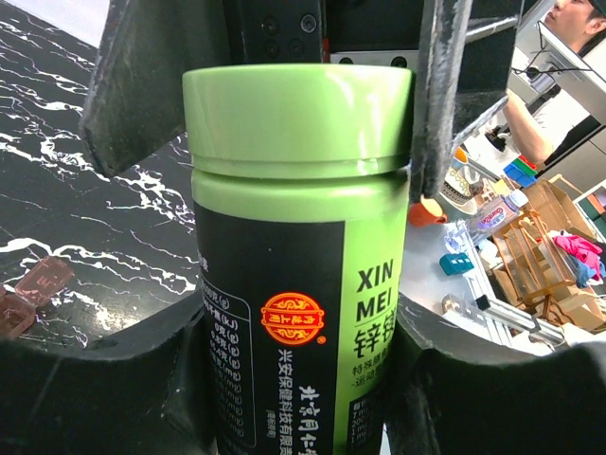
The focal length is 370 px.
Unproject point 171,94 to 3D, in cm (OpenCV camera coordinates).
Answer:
(-4.0, -4.1, 10.9)

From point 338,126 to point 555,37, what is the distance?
904 millimetres

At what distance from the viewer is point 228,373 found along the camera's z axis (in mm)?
88

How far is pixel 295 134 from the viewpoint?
63mm

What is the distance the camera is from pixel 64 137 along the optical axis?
17.70 inches

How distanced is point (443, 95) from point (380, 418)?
83mm

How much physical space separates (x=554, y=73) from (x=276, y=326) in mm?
982

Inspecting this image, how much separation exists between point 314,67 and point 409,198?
0.03 m

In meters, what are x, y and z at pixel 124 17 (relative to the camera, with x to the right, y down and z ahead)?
(-0.044, -0.053, 0.090)

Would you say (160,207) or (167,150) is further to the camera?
(167,150)

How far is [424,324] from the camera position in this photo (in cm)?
9.0

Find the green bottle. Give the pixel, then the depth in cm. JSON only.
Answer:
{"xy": [298, 236], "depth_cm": 6.9}

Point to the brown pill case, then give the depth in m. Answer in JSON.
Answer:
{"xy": [38, 284], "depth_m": 0.308}

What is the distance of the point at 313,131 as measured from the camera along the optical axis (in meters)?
0.06

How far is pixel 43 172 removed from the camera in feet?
1.33

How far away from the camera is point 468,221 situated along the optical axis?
2.722 feet

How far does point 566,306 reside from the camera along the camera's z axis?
222.8 cm

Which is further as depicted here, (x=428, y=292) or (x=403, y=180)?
(x=428, y=292)

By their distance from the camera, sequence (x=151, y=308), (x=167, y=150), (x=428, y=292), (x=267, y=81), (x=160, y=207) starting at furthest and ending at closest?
(x=428, y=292) → (x=167, y=150) → (x=160, y=207) → (x=151, y=308) → (x=267, y=81)
